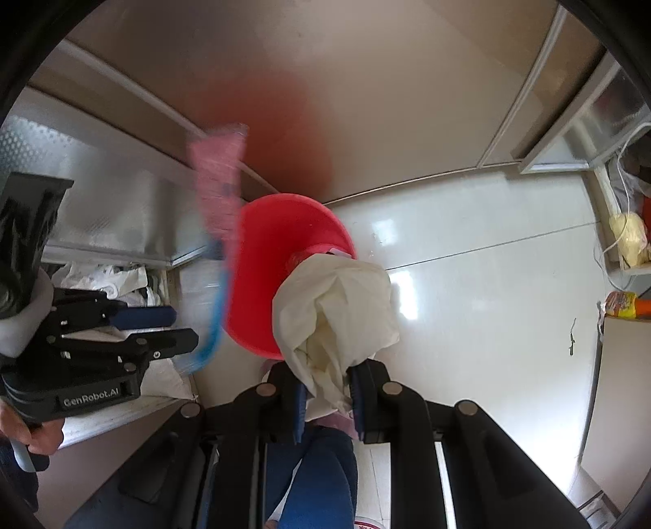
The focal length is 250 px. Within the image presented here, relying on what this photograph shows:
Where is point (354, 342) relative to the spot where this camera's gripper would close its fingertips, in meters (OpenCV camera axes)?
(0.009, -0.012, -0.039)

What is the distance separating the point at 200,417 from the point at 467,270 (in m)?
0.519

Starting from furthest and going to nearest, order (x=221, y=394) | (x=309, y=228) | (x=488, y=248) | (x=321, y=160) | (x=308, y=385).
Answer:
1. (x=221, y=394)
2. (x=488, y=248)
3. (x=309, y=228)
4. (x=321, y=160)
5. (x=308, y=385)

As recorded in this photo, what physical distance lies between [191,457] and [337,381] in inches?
2.30

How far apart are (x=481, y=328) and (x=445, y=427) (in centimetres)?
48.2

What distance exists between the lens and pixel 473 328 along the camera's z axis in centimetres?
44.7

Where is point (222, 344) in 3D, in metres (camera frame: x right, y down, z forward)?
(-0.262, 0.168, 0.566)

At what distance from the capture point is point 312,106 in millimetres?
196

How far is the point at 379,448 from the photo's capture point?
18.50 inches

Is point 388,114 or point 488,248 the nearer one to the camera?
point 388,114

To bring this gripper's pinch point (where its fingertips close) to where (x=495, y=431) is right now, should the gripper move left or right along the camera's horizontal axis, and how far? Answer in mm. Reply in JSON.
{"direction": "right", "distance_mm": 50}

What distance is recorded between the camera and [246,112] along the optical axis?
0.593 ft

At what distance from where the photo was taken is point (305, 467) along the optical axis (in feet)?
1.068

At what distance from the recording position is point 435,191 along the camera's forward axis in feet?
1.564

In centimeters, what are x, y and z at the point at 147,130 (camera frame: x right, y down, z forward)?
(-15.9, -13.0, 14.7)

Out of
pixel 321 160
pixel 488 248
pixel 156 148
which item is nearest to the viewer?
pixel 156 148

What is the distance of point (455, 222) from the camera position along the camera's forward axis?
46.6 cm

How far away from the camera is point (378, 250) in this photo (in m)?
0.499

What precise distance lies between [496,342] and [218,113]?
0.605 m

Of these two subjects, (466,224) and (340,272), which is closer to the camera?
(340,272)

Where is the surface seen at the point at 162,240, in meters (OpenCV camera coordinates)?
(-0.312, -0.070, 0.391)

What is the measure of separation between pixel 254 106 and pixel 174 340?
8.13 inches

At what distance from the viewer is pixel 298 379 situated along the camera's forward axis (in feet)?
0.284

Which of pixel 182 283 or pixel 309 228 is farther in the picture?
pixel 182 283

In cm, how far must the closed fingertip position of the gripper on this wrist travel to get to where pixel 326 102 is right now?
21.4

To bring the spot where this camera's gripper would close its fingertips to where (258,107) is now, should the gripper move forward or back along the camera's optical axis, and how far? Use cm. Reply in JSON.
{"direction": "forward", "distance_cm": 5.0}

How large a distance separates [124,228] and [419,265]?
21.50 inches
